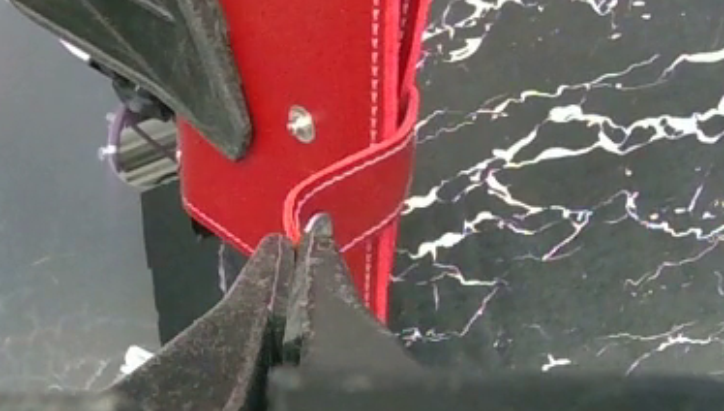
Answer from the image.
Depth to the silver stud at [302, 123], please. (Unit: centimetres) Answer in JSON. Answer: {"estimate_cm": 18.3}
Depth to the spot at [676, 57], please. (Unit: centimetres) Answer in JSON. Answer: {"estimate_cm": 53.6}
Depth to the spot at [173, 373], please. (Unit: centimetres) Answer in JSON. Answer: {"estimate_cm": 8.4}
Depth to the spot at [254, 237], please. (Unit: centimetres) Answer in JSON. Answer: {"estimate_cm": 21.8}
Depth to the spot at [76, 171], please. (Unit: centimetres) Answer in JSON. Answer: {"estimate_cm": 68.2}
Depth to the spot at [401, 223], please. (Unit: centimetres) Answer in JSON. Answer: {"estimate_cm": 56.0}
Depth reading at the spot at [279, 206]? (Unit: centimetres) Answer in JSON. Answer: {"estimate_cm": 20.5}
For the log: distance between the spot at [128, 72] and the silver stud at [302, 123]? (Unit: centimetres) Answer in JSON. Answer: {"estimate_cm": 5.5}
